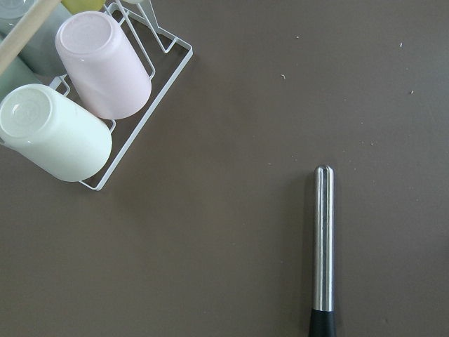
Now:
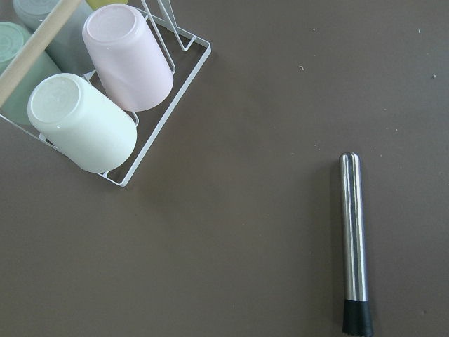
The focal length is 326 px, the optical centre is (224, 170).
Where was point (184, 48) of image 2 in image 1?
[165, 50]
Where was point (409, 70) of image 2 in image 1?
[388, 84]
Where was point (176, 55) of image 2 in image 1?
[156, 56]
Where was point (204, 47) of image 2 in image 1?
[186, 49]
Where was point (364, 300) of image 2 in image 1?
[330, 310]
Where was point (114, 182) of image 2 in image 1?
[89, 186]
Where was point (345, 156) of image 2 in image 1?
[320, 169]
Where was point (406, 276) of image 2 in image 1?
[371, 287]
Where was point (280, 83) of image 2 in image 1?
[261, 91]
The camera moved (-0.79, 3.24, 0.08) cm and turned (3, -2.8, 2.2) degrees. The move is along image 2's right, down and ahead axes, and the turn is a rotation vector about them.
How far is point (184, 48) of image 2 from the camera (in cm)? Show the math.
In image 1: (165, 50)
Lens distortion: small
Corrected for the turn = (165, 50) rotated by (-3, 2.8, -2.2) degrees = (178, 72)
Disparity in y = 72 - 48 = 24 px
Pixels from centre = 72 - 170 = -98 px
Depth = (focal length · move down - pixels from centre · move ahead) / disparity = (326 · 3.24 - (-98) · 0.08) / 24 = (1056.24 - (-7.84)) / 24 = 1064.08 / 24 = 44.3 cm
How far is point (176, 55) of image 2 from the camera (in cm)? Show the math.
In image 1: (156, 56)
Lens distortion: small
Corrected for the turn = (156, 56) rotated by (-3, 2.8, -2.2) degrees = (170, 78)
Disparity in y = 78 - 55 = 23 px
Pixels from centre = 78 - 170 = -92 px
Depth = (focal length · move down - pixels from centre · move ahead) / disparity = (326 · 3.24 - (-92) · 0.08) / 23 = (1056.24 - (-7.36)) / 23 = 1063.6 / 23 = 46.2 cm
